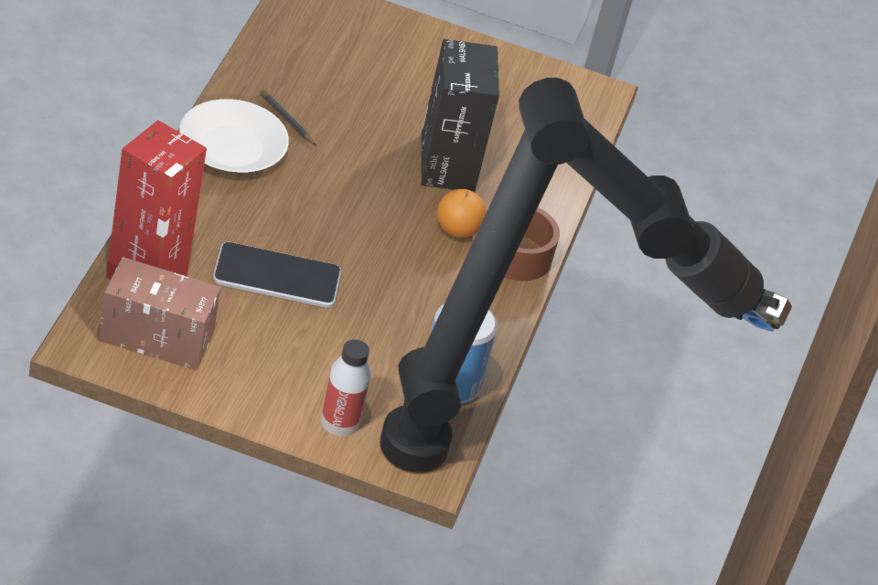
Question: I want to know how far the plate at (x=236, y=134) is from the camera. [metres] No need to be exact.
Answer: Looks like 3.3 m.

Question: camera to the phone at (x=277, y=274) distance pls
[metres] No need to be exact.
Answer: Somewhere near 3.1 m.

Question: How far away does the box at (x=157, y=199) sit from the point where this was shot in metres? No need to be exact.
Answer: That's 3.0 m.

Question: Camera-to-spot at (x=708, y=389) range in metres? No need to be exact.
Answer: The spot at (x=708, y=389) sits about 4.5 m away.

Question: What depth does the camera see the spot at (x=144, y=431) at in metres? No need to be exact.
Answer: Estimated at 4.2 m.

